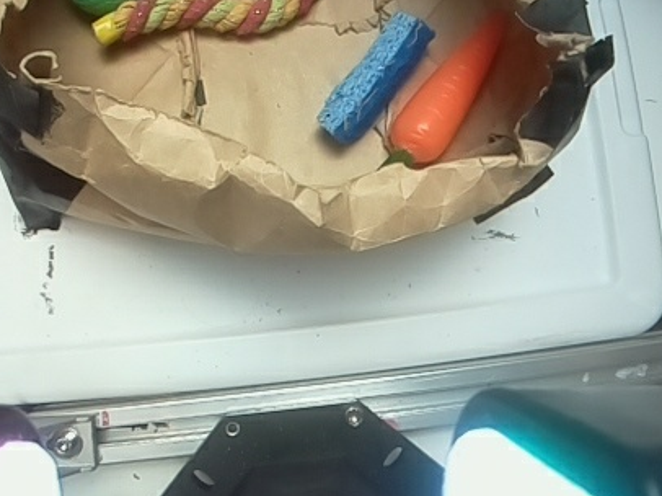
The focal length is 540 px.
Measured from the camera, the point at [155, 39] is 279 mm away.
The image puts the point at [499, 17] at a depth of 299 mm.
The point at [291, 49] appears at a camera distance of 294 mm.
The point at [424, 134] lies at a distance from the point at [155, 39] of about 151 mm.
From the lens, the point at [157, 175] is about 175 mm away.
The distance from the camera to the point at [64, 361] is 263 mm.
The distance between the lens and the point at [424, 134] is 277 mm.
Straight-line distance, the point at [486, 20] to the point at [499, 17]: 7 mm.
